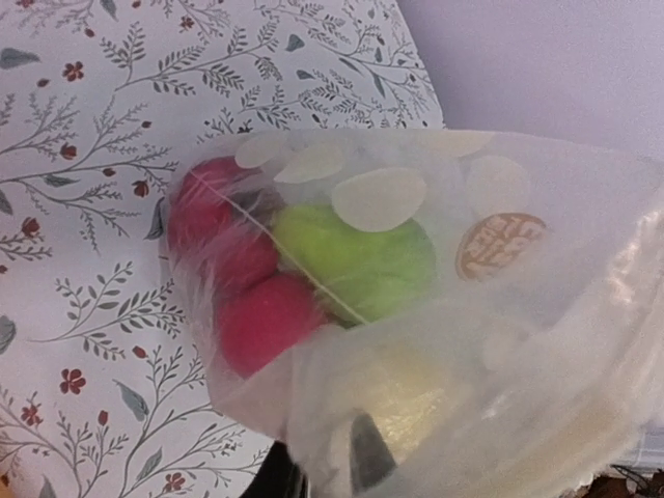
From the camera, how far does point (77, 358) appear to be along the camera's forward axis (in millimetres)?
165

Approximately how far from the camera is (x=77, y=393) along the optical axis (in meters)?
0.160

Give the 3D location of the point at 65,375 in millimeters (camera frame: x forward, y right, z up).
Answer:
(158, -153, -76)

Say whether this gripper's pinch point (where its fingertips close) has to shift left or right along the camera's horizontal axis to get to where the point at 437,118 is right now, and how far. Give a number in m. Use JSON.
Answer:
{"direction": "right", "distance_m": 0.164}

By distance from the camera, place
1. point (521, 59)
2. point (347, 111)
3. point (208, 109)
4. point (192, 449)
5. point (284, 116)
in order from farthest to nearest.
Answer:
point (521, 59) > point (347, 111) > point (284, 116) > point (208, 109) > point (192, 449)

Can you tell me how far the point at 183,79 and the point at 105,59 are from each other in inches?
2.50

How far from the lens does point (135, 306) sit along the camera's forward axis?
0.195 meters

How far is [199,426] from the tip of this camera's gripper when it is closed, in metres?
0.161

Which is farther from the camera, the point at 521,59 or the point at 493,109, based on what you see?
the point at 493,109

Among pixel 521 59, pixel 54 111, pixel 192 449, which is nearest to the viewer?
pixel 54 111

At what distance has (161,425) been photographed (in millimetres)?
190

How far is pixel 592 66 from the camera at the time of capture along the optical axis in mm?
373

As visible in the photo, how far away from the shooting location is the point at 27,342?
0.477 feet

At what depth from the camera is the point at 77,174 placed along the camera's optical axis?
0.179 metres

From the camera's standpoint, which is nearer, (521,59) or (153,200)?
(153,200)

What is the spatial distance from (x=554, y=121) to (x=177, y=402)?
1.908 ft

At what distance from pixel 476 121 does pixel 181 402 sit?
0.558 meters

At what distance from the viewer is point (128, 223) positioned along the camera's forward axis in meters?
0.199

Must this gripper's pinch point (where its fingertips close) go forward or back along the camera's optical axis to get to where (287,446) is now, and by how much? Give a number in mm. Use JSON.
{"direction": "back", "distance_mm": 22}

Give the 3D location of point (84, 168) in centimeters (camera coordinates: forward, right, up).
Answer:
(18.2, -15.3, 4.7)

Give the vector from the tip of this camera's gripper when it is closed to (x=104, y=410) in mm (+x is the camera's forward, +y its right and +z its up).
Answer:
(75, -136, -49)

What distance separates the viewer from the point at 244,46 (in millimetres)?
277

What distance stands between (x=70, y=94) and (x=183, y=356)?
0.191 m

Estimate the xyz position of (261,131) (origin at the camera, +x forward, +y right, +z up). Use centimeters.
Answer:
(27.9, -5.5, 9.4)

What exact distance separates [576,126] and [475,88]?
0.175 m

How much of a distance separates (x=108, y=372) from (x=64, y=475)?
0.250ft

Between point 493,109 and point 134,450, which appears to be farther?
point 493,109
